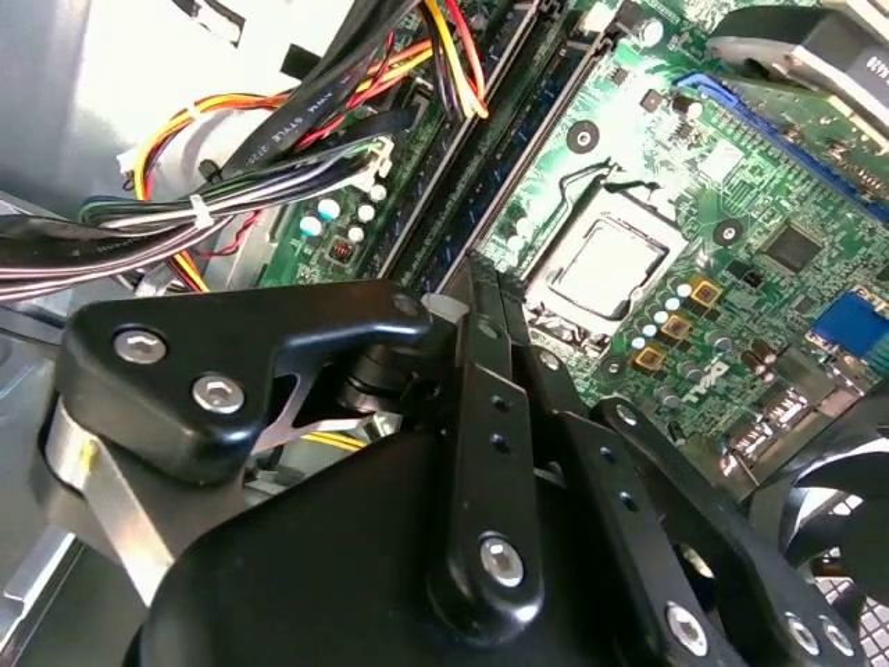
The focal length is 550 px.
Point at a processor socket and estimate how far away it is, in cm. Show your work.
Position in the image: (616, 246)
Edges: (558, 317), (647, 207)
Apparent size = √((647 - 558)² + (317 - 207)²) = 141 px
True size ≈ 5.5 cm
Distance = focal length × true size / apparent size = 550 × 5.5 / 141 = 21.5 cm
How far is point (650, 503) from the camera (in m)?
0.085
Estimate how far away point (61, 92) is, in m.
0.200
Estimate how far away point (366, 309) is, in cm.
10.6
